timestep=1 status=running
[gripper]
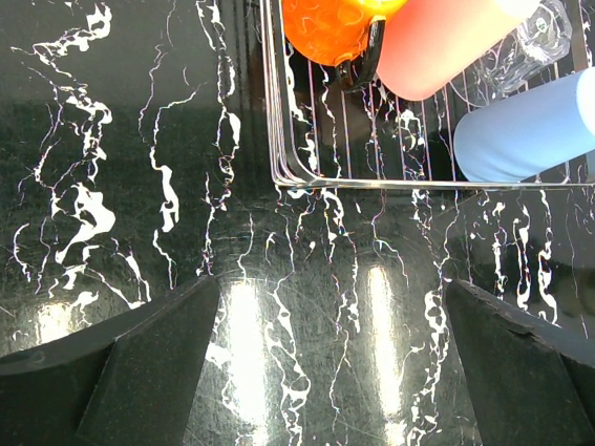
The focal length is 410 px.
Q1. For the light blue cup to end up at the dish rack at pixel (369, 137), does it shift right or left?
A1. Left.

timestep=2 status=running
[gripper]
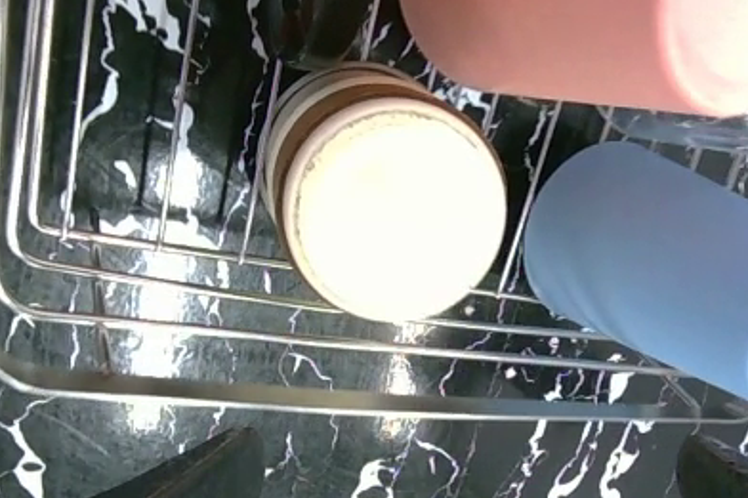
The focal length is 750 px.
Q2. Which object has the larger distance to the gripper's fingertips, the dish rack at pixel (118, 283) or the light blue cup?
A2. The dish rack.

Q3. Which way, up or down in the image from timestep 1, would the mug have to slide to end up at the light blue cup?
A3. Down.

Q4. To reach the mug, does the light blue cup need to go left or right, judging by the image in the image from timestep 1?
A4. Left.

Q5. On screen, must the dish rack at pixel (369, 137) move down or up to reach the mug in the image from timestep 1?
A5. Up.

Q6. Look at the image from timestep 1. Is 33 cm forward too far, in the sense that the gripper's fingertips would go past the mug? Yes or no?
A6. Yes.

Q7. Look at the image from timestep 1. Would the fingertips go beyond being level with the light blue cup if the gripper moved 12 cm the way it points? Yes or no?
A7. No.

